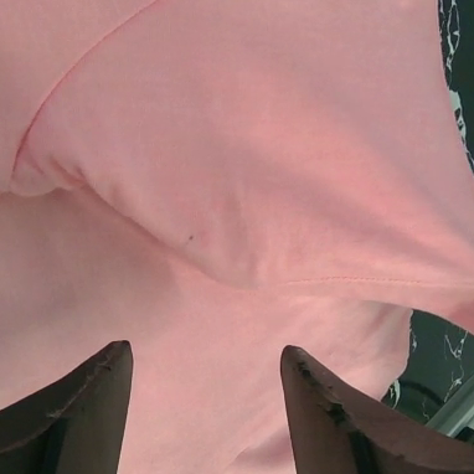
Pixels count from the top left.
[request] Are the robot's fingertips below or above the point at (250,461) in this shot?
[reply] Above
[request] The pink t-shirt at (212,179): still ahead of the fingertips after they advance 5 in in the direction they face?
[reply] No
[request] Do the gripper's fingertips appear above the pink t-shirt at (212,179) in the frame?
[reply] No
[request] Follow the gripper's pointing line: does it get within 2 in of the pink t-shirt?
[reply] Yes
